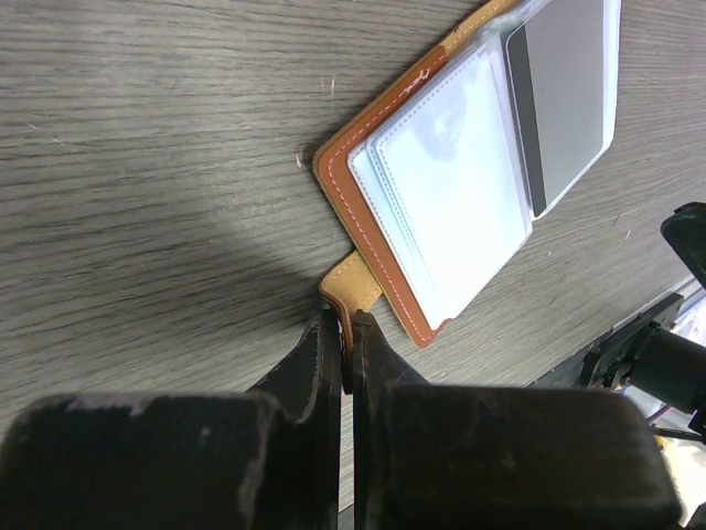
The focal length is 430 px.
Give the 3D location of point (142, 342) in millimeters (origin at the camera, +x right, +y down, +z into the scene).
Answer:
(-56, 20, 115)

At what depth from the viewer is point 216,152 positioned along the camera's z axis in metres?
0.107

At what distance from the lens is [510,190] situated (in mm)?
174

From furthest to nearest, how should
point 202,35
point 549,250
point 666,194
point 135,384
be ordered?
point 666,194, point 549,250, point 135,384, point 202,35

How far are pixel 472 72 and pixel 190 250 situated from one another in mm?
102

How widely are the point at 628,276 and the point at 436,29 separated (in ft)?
0.988

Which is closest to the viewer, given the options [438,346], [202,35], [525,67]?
[202,35]

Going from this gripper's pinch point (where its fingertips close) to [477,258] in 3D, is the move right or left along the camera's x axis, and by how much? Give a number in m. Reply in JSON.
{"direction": "right", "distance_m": 0.054}

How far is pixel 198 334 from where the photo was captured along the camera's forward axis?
0.124 meters

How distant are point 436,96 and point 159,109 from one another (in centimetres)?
7.9

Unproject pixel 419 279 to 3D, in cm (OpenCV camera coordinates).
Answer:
(2.5, 0.5, 16.3)

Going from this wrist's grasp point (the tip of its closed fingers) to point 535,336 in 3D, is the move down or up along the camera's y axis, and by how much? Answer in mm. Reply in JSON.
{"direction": "down", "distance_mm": 26}

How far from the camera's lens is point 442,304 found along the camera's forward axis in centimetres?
17.7

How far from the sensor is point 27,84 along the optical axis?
0.264ft

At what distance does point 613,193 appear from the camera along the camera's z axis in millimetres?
266

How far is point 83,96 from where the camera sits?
0.086 metres

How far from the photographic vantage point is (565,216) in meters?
0.238

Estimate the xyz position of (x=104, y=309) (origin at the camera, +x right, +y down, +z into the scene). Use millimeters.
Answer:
(-61, 10, 105)

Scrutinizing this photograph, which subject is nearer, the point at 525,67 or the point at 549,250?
the point at 525,67

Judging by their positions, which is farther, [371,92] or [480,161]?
[480,161]

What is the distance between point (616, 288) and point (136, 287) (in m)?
0.349

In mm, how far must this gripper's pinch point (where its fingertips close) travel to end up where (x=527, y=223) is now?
100

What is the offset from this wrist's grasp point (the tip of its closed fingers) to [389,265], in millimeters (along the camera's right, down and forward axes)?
(16, -19, 2)

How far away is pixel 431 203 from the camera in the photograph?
0.491 ft

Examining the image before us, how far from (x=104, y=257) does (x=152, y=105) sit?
0.120 ft

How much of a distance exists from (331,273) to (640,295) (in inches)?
14.42

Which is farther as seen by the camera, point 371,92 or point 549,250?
point 549,250
